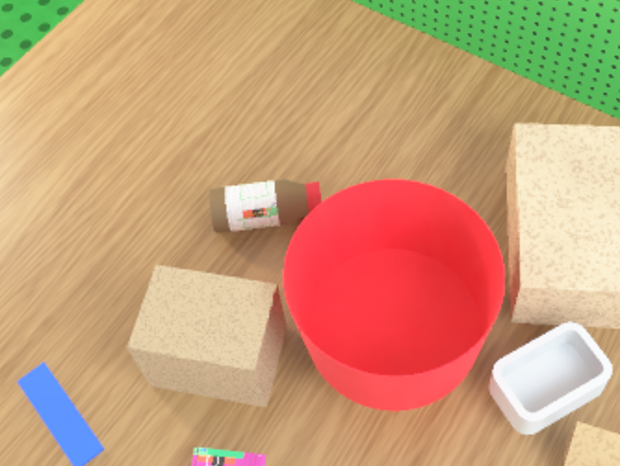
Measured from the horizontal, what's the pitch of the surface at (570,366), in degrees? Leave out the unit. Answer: 1
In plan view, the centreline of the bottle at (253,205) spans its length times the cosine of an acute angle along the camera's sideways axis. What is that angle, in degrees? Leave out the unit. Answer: 6
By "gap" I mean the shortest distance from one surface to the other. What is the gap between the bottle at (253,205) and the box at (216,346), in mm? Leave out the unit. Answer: 74
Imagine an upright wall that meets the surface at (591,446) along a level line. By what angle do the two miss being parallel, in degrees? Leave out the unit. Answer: 39
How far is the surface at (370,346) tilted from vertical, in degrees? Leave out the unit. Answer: 90
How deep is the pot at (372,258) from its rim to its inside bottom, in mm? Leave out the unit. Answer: 101
